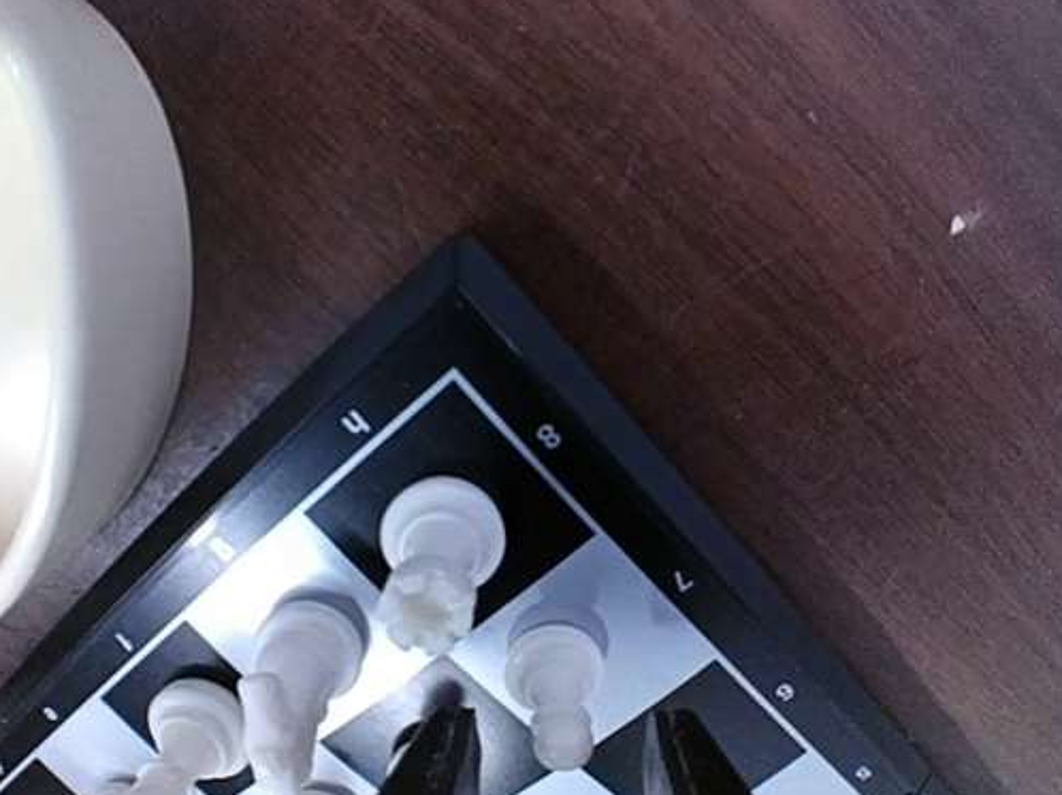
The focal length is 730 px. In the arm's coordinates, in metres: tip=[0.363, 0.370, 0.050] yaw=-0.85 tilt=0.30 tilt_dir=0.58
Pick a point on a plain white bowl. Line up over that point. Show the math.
Plain white bowl: at (24, 273)
Spot straight below the gripper: (559, 712)
Offset right in the image ≈ -0.090 m
Offset up in the image ≈ 0.069 m
Image right, in the arm's axes = (cos(yaw), sin(yaw)) = (cos(-0.85), sin(-0.85)) = (0.660, -0.751)
Image up, in the arm's axes = (-sin(yaw), cos(yaw)) = (0.751, 0.660)
Move = offset right * image right + offset up * image up = -0.090 * (0.660, -0.751) + 0.069 * (0.751, 0.660) = (-0.008, 0.113) m
Target = tip + move = (0.363, 0.370) + (-0.008, 0.113) = (0.355, 0.483) m
Distance to move = sqrt((-0.008)^2 + 0.113^2) = 0.113 m
Lined up to begin with (within 0.02 m)? 0.113 >= 0.02, so no
